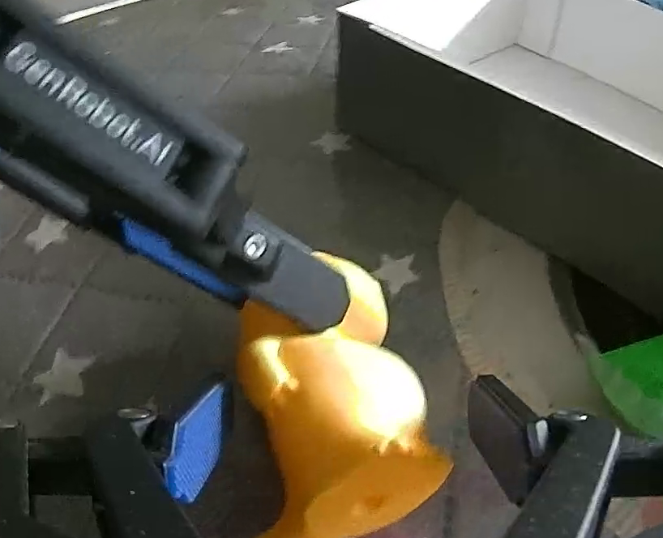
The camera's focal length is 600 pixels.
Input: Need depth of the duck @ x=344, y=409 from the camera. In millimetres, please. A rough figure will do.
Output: 130 mm
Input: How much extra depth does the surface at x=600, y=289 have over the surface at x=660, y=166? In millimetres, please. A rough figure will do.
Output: 50 mm
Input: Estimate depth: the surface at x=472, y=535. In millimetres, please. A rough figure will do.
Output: 159 mm
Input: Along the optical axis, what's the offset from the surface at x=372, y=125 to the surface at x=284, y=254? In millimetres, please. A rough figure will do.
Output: -149 mm
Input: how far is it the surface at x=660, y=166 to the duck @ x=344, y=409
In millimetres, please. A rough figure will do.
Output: 140 mm
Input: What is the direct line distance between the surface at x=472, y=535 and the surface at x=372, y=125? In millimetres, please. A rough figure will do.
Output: 204 mm
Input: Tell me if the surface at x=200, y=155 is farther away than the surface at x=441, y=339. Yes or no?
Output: No
